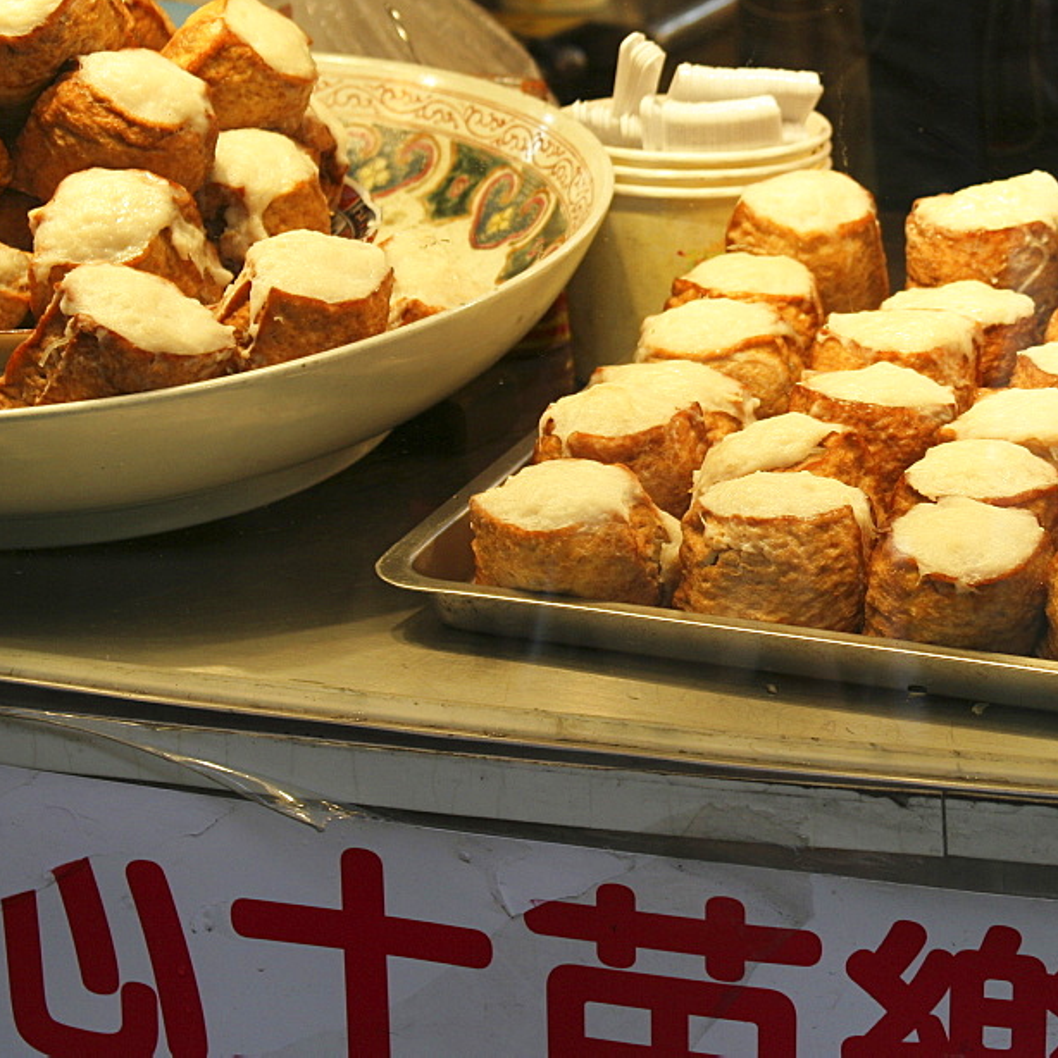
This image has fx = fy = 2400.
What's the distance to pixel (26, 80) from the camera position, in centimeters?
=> 76.7
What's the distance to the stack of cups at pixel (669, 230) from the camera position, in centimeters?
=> 90.3
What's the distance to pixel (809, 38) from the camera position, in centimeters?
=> 94.3
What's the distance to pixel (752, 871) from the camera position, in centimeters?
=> 66.8
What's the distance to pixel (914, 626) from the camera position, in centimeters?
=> 68.0
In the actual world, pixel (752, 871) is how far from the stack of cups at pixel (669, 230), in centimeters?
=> 31.3
